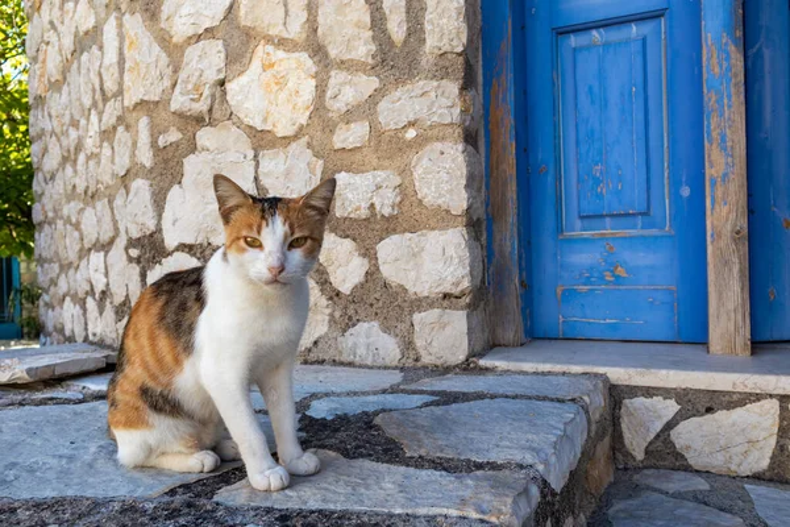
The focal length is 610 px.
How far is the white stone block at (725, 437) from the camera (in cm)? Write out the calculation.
Edge pixels: (670, 439), (779, 412)
Actual span ≈ 38.5 cm
Span in the image = √((779 - 670)² + (439 - 412)²) = 112 px
Depth = focal length × actual span / span in the image = 610 × 38.5 / 112 = 209.7 cm
